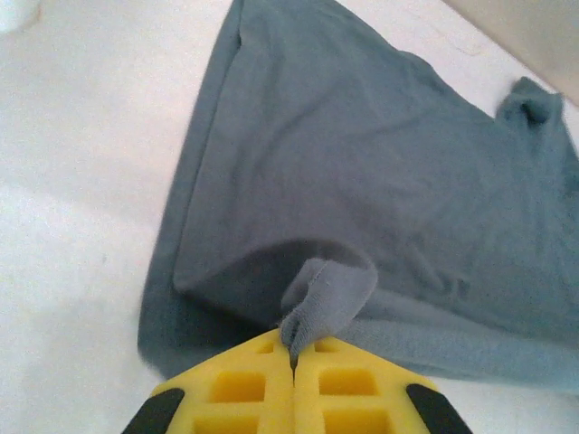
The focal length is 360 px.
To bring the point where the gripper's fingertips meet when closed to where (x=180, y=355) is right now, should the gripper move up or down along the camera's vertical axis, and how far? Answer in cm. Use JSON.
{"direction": "down", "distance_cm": 4.7}

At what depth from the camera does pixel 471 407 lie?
31.9cm

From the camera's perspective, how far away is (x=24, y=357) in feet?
0.575

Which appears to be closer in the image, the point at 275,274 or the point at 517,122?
the point at 275,274

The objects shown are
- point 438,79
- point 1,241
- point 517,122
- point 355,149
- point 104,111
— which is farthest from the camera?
point 517,122

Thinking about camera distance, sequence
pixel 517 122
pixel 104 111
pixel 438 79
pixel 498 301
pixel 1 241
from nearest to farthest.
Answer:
pixel 1 241
pixel 104 111
pixel 498 301
pixel 438 79
pixel 517 122

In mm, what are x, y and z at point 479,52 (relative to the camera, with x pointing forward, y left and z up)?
(487, -261, 226)

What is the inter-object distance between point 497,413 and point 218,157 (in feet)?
1.140

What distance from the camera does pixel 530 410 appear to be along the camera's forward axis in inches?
14.16

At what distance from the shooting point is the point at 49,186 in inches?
7.78

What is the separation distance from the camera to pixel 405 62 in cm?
39.5

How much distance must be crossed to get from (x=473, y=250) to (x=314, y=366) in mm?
358

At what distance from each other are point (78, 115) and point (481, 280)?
1.262 ft

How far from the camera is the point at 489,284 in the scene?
373mm

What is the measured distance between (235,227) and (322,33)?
216 mm

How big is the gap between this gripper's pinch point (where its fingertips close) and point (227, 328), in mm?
144

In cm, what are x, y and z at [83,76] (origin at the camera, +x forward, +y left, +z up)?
(22.1, 12.9, 8.8)

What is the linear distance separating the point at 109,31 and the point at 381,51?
266 millimetres

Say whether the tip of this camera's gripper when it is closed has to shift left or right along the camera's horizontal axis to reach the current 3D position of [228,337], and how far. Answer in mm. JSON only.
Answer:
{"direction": "left", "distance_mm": 41}

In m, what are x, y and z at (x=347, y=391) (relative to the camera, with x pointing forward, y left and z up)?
(0.073, -0.012, -0.036)

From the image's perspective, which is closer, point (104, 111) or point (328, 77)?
point (104, 111)

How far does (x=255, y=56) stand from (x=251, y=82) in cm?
2.6

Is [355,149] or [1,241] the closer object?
[1,241]

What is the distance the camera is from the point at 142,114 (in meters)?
0.234

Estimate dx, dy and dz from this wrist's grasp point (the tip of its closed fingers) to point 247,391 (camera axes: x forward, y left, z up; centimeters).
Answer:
(-2.0, 1.0, -0.2)

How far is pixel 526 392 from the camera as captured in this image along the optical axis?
14.24 inches

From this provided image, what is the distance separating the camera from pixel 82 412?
0.181m
